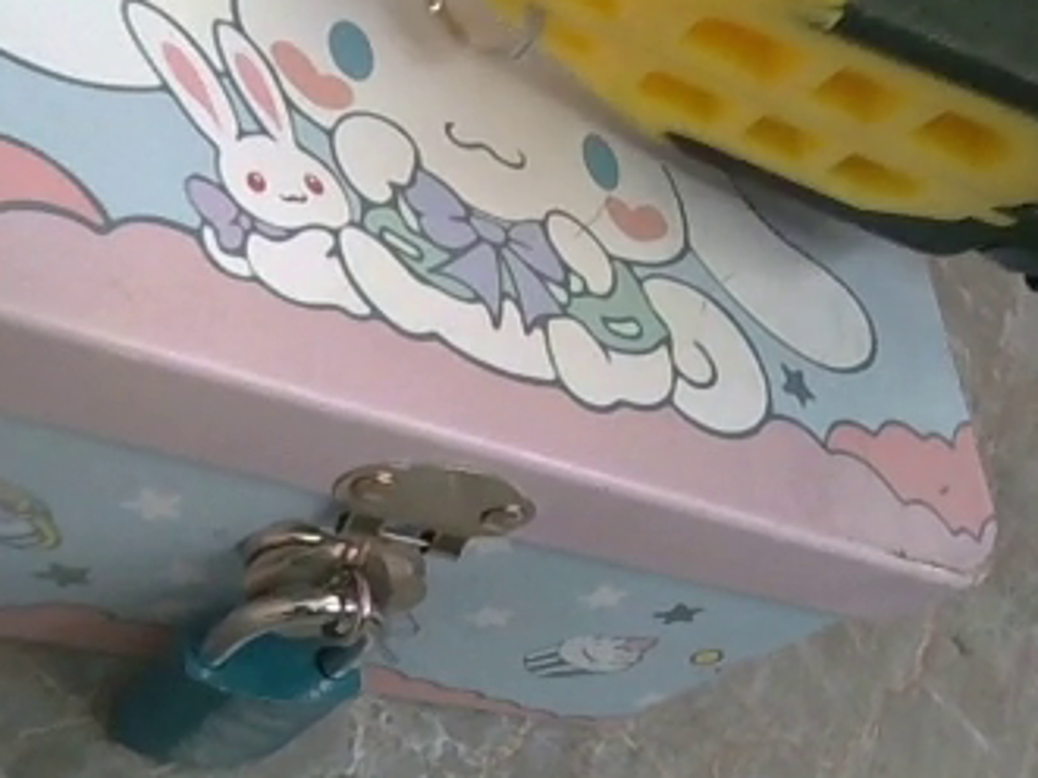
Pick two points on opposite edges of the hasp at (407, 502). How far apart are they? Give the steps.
Actual size: about 2.1 cm
Endpoints: (333, 489), (524, 524)
Apparent size = sqrt((524 - 333)^2 + (524 - 489)^2) = 194 px
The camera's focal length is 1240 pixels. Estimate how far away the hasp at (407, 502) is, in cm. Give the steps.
Depth = focal length * actual size / apparent size = 1240 * 2.1 / 194 = 13.4 cm
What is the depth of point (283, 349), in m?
0.111
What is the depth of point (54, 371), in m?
0.104
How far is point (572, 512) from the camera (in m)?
0.134
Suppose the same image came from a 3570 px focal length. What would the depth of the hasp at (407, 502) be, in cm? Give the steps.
Depth = focal length * actual size / apparent size = 3570 * 2.1 / 194 = 38.6 cm
